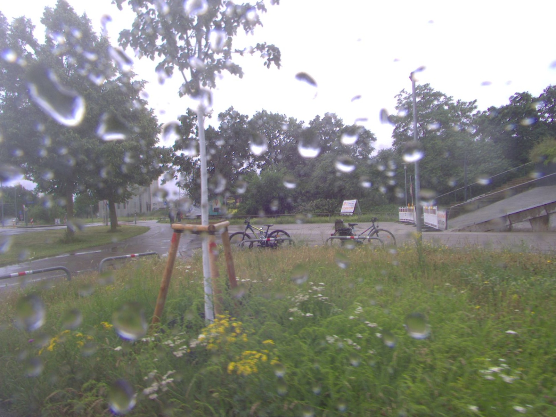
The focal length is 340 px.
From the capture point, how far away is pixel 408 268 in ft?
18.9

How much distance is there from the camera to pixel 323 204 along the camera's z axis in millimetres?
40312

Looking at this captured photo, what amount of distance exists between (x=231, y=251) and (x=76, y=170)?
17.8 metres

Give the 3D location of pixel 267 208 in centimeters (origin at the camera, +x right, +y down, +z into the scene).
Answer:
(-139, 3, 4382)

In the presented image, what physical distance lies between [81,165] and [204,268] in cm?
1263

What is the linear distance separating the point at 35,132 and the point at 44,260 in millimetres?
8381

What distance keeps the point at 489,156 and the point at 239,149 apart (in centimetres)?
3065

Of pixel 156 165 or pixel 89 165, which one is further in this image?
pixel 156 165

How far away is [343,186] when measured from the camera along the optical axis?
40644mm

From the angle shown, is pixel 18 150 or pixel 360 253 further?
pixel 18 150

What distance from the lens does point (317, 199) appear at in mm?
43921

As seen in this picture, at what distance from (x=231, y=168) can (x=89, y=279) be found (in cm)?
4328

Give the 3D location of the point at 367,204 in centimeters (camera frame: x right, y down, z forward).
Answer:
(1025, -39, 3911)

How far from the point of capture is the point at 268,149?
76.3 meters

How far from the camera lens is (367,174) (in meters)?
39.9

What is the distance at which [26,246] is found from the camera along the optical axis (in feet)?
50.6

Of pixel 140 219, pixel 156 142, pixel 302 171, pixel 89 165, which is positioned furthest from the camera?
pixel 140 219

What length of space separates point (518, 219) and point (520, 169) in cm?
2694

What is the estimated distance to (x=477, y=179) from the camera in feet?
117

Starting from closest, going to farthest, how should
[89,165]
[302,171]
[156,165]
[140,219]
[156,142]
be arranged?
[89,165] → [156,142] → [156,165] → [302,171] → [140,219]

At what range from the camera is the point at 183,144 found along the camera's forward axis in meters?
49.5

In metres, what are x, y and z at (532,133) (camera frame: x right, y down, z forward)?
(26.25, -7.44, 35.56)

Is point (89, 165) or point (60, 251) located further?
point (89, 165)
